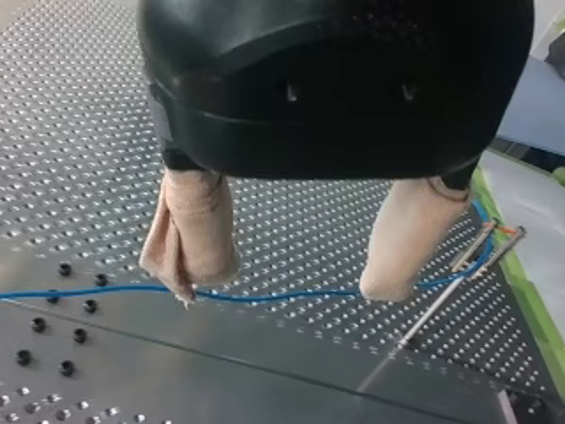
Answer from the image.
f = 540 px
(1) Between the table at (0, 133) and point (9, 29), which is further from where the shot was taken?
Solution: Point (9, 29).
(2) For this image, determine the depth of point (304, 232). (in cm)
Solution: Around 63.8cm.
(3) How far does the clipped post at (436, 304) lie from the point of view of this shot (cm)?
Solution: Around 52.3cm.
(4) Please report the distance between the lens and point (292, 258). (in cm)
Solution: Around 58.9cm.
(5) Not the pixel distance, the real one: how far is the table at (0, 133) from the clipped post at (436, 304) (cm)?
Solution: Around 47.2cm.
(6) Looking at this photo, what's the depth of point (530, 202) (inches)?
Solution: Around 39.9in.
